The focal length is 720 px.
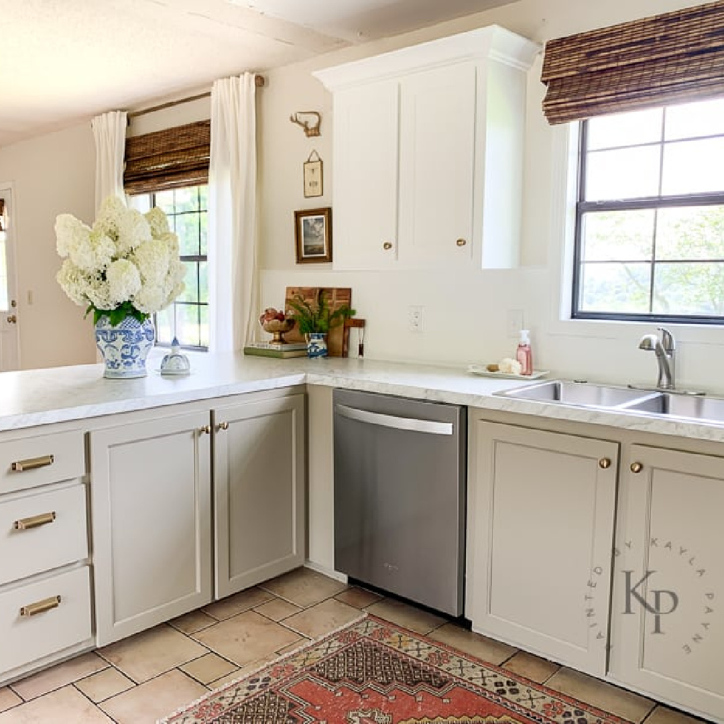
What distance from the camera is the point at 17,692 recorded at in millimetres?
2139

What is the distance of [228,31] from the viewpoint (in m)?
3.20

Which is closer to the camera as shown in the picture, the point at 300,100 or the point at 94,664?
the point at 94,664

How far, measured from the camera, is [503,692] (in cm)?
215

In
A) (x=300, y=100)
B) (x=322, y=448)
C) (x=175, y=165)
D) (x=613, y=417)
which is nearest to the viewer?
(x=613, y=417)

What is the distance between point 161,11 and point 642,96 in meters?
1.98

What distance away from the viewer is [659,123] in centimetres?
257

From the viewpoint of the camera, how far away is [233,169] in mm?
3885

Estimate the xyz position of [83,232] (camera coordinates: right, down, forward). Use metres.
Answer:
(-0.99, -0.46, 2.54)

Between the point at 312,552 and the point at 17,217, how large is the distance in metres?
4.30

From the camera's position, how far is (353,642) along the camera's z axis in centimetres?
245

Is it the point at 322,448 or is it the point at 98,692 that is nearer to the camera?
the point at 98,692

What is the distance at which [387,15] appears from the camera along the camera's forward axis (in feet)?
9.74

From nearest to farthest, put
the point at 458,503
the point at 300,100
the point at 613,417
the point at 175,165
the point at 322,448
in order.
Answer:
the point at 613,417 < the point at 458,503 < the point at 322,448 < the point at 300,100 < the point at 175,165

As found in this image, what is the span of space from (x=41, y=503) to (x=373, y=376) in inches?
48.7

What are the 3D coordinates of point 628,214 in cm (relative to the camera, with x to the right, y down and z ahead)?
(99, -55, 267)

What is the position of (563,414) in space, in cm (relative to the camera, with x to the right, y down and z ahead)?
(60, 16, 212)

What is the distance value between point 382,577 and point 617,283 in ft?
4.66

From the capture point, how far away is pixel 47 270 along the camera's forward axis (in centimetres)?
554

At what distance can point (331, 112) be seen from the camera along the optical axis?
3.50 metres

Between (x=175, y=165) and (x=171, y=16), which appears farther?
(x=175, y=165)

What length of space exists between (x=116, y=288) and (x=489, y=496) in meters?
1.47

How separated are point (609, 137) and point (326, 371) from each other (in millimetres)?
1402
